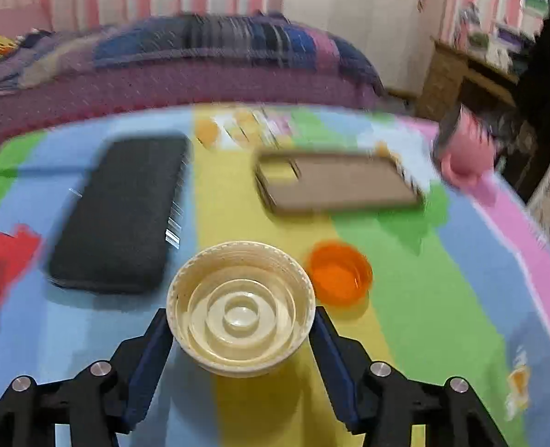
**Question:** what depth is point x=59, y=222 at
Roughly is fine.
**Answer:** 7 inches

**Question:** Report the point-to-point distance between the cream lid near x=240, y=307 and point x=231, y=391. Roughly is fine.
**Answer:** 2 inches

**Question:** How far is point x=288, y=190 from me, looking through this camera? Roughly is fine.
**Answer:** 9 inches

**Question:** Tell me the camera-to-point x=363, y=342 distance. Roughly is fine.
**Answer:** 6 inches

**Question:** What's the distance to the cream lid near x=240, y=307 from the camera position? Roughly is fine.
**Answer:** 4 inches

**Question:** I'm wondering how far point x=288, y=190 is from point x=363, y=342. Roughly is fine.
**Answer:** 5 inches

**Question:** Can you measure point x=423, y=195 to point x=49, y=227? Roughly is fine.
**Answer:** 13 inches

